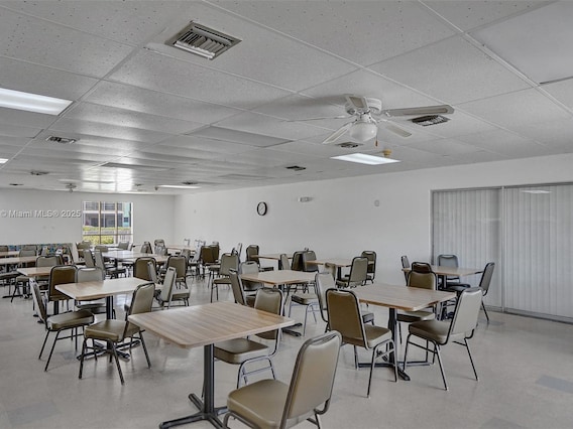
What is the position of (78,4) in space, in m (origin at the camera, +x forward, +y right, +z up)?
(1.86, -1.03, 1.04)

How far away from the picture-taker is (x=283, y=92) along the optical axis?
125 inches

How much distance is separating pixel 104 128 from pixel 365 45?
127 inches

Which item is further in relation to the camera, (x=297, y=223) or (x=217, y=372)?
(x=297, y=223)

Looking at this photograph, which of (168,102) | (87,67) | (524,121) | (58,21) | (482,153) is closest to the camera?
(58,21)

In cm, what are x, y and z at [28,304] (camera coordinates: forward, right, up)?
(686, -474, -166)

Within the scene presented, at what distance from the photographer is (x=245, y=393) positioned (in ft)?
7.47

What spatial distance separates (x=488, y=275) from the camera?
580 cm

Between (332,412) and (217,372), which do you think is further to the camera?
(217,372)

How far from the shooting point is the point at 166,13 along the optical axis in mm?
1975

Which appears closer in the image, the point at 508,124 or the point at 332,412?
the point at 332,412

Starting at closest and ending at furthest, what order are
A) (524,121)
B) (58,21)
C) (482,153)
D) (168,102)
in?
(58,21), (168,102), (524,121), (482,153)

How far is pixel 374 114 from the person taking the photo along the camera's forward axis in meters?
3.56

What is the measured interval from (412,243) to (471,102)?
4.77 meters

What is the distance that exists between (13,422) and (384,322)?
4589mm

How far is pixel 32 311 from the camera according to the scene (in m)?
6.29

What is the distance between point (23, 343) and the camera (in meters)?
4.60

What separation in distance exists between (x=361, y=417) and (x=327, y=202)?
274 inches

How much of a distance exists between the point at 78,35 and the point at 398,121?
306cm

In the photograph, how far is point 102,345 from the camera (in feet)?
14.6

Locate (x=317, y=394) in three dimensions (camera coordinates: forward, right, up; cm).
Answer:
(204, 16, -96)

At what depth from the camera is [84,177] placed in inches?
349

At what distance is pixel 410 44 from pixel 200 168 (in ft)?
19.1
